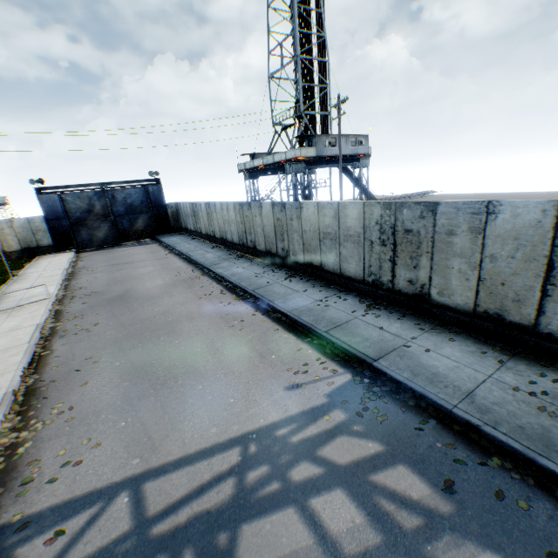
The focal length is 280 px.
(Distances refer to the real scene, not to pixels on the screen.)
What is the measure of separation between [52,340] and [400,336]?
38.3ft

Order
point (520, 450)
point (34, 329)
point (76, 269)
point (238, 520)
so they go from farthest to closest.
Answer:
point (76, 269), point (34, 329), point (520, 450), point (238, 520)

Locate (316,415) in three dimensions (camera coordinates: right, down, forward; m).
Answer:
(0.77, 2.76, 5.64)

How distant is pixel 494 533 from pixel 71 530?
230 inches

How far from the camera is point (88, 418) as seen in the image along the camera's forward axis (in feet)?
20.3

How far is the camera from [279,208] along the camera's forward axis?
1393cm

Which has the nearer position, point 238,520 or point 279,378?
point 238,520

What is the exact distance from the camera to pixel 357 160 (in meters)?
30.4

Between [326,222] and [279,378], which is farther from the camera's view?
[326,222]

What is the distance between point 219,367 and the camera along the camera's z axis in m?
7.48

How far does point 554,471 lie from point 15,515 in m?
8.17

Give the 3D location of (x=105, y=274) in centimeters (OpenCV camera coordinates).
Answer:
(-1133, -31, 1827)

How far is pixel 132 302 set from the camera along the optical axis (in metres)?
12.8

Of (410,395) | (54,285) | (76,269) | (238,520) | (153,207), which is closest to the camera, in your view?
(238,520)

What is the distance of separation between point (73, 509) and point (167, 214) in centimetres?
3153

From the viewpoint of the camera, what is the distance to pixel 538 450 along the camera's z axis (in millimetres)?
4328

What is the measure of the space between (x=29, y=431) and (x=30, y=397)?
4.82 ft

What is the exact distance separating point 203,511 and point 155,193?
32.5 metres

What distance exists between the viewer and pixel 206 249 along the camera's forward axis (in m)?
21.6

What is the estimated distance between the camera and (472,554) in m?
3.40

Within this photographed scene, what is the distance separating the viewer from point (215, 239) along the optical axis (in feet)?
76.2

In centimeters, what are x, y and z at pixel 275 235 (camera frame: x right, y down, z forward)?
(-16, -230, 1489)

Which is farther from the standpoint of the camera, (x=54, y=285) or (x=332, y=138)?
(x=332, y=138)
